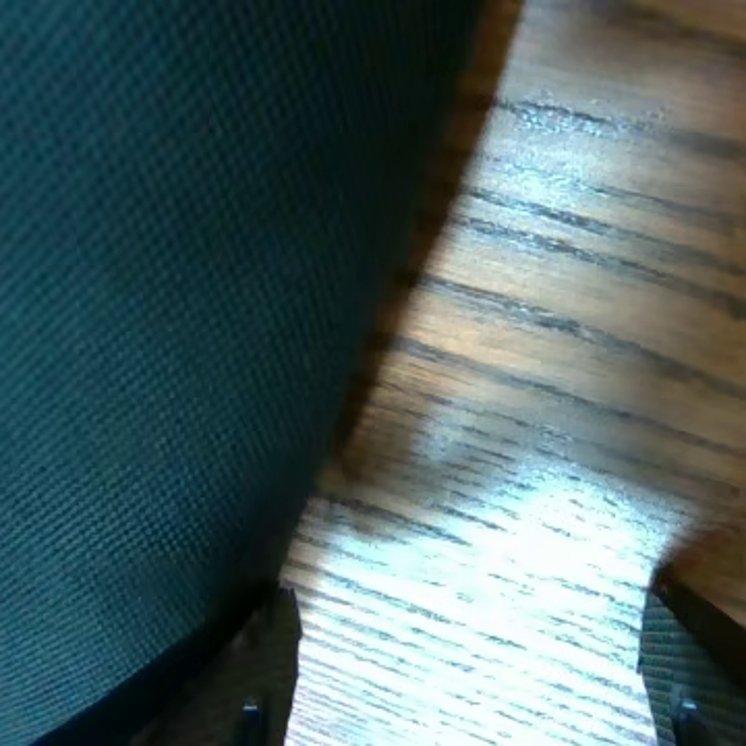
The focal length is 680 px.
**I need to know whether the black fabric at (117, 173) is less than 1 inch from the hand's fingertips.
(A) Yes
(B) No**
(B) No

